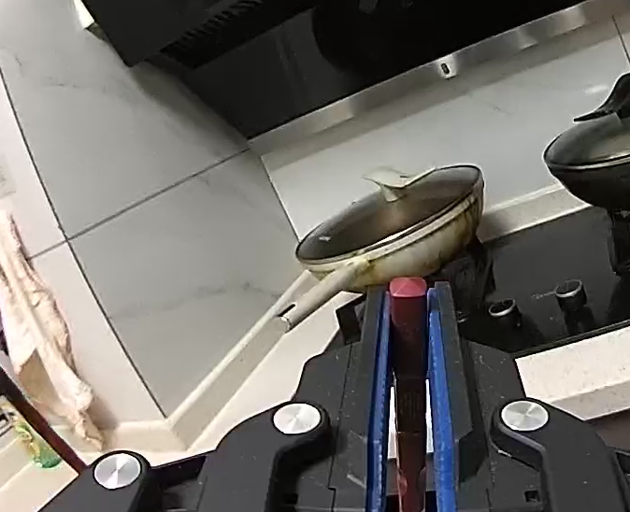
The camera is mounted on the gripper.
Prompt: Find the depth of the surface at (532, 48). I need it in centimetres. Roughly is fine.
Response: 96 centimetres.

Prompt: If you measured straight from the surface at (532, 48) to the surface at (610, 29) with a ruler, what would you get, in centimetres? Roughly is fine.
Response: 15 centimetres.

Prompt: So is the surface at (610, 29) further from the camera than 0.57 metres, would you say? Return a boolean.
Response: True

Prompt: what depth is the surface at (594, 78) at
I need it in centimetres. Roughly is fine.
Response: 94 centimetres.

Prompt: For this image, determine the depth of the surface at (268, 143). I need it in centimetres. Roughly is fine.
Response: 119 centimetres.

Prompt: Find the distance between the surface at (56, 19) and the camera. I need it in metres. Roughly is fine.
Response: 0.83 metres.

